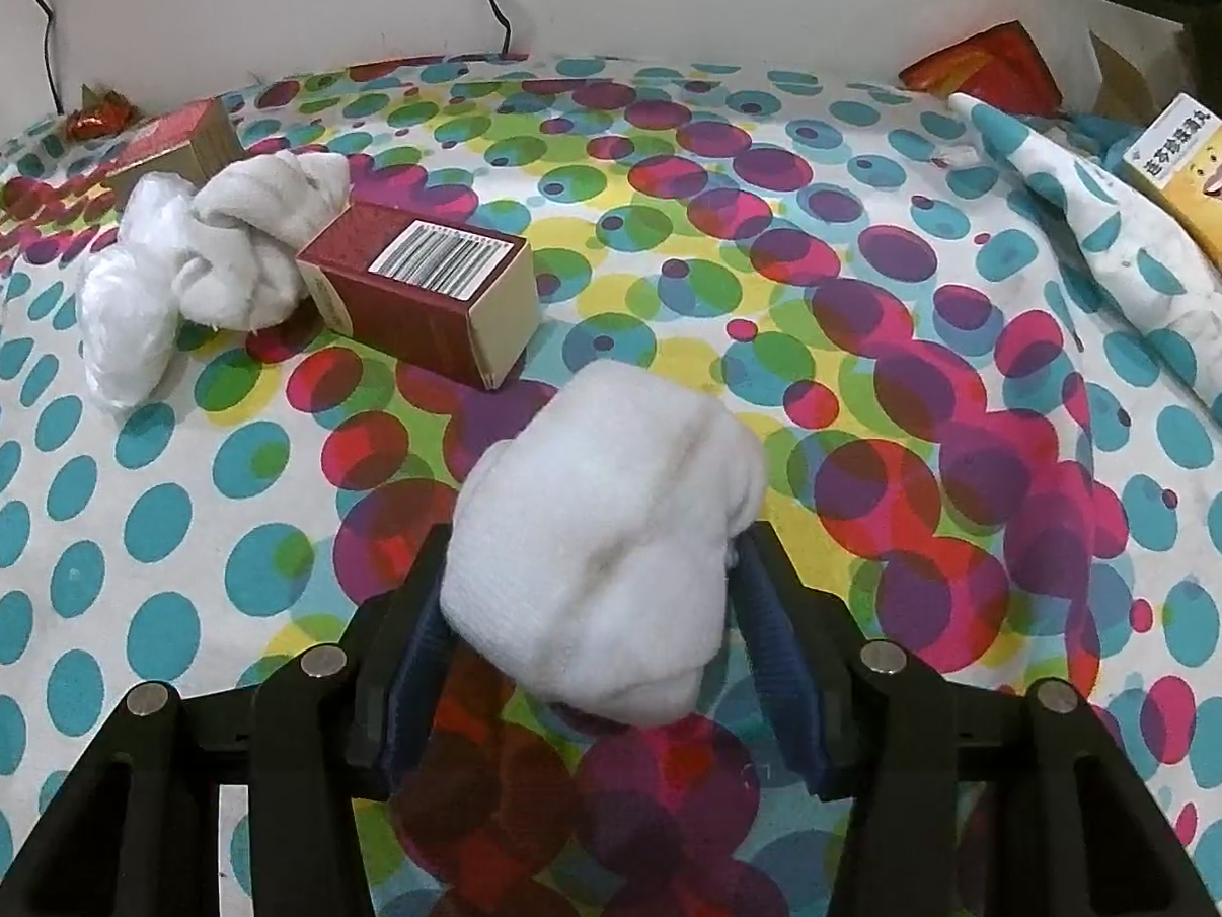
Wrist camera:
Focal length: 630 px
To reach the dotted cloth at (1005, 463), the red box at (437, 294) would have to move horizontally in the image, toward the right.
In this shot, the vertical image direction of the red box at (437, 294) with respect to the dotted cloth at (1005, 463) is up.
